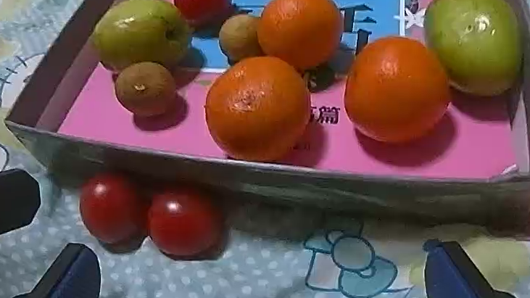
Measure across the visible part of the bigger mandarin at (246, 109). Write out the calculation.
Physical span ≈ 3.9 cm
Edges: (205, 109), (309, 109)
Span in pixels = 309 - 205 = 104 px
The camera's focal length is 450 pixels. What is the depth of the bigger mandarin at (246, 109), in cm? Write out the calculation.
Depth = focal length · physical span / span in pixels = 450 · 3.9 / 104 = 16.9 cm
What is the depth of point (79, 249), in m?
0.11
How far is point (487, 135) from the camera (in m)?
0.17
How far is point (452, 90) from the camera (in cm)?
18.5
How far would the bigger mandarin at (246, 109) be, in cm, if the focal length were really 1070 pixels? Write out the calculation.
Depth = focal length · physical span / span in pixels = 1070 · 3.9 / 104 = 40.1 cm
